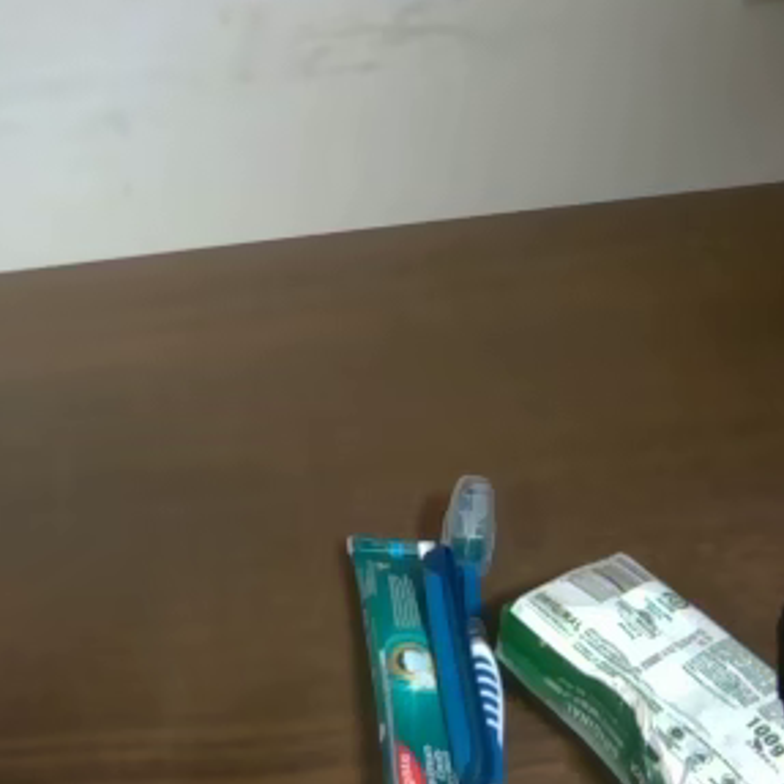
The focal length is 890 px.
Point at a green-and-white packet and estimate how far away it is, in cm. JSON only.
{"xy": [662, 692], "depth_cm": 24.6}
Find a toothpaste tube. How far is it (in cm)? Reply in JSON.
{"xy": [389, 558], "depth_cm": 33.2}
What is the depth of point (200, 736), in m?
0.283
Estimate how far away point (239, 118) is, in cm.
58.7
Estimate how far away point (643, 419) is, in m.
0.407
